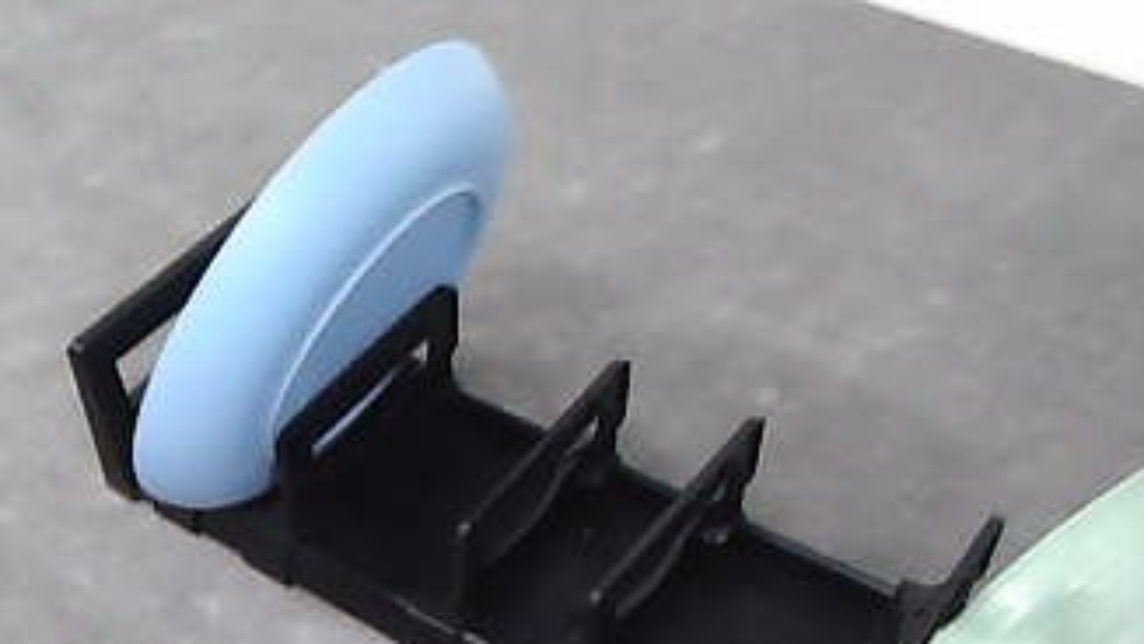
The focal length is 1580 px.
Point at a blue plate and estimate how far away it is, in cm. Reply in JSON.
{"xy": [372, 222], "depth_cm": 50.8}
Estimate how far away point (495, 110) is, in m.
0.55
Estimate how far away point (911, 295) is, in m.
0.69
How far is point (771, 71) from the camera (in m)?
0.81
